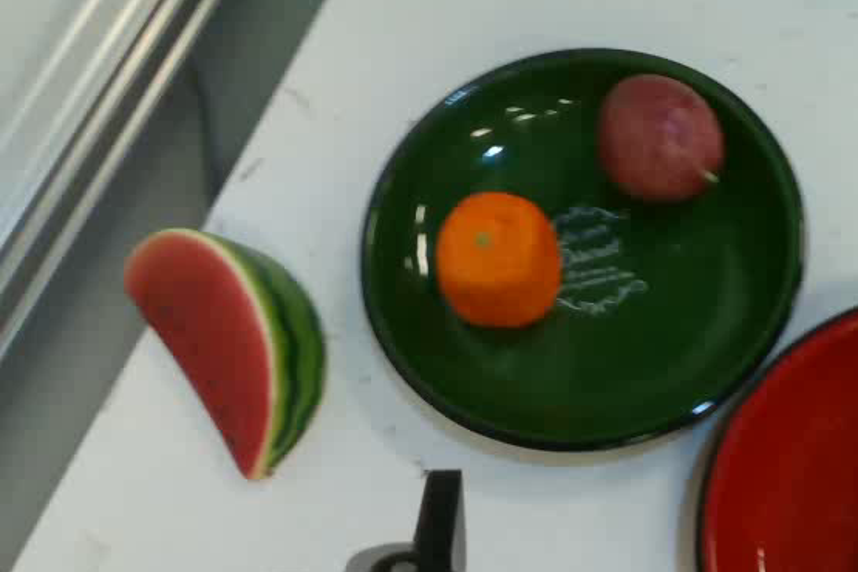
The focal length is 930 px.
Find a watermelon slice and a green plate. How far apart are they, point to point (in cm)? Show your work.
Watermelon slice: at (231, 348), depth ≈ 47.1 cm
Green plate: at (619, 377), depth ≈ 46.7 cm
Gap across the image ≈ 19.5 cm
Depth gap = 47.1 - 46.7 = 0.4 cm
Distance = √(gap across the image² + depth gap²) = √(19.5² + 0.4²) = 19.5 cm
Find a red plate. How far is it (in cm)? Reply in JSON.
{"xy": [804, 501], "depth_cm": 42.7}
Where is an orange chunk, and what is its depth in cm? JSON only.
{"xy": [498, 257], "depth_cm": 45.1}
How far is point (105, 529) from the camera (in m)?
0.49
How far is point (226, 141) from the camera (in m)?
0.88
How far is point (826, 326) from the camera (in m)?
0.43
